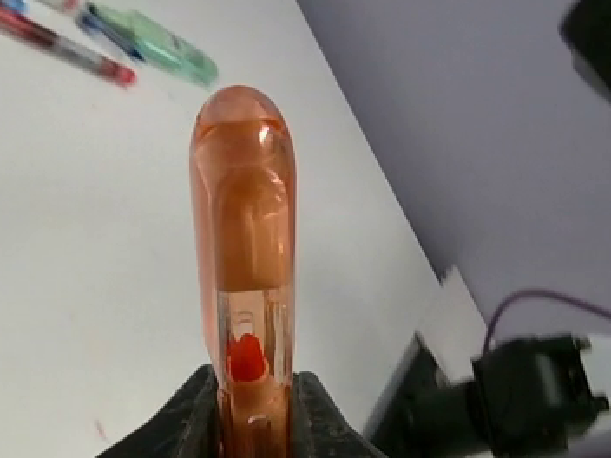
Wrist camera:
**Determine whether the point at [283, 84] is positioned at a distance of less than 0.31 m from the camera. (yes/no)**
No

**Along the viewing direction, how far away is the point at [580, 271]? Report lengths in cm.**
I'd estimate 76.1 cm.

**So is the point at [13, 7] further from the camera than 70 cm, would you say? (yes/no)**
No

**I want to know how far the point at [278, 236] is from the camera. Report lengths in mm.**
The depth is 79 mm.

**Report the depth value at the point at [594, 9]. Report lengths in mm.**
Approximately 153 mm.

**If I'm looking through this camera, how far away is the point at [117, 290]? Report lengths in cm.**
About 35.2 cm.

